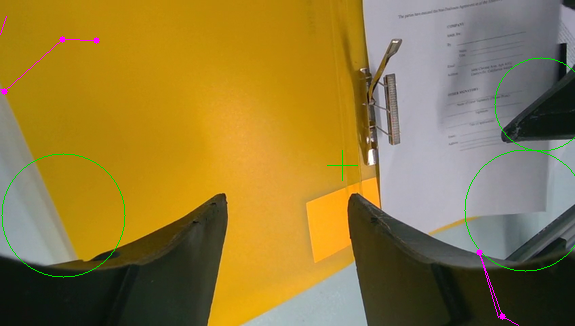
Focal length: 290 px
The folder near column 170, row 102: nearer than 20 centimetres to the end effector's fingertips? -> Yes.
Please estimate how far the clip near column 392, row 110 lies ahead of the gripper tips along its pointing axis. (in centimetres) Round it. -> 15 centimetres.
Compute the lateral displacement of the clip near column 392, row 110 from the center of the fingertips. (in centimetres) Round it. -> 11 centimetres to the right.
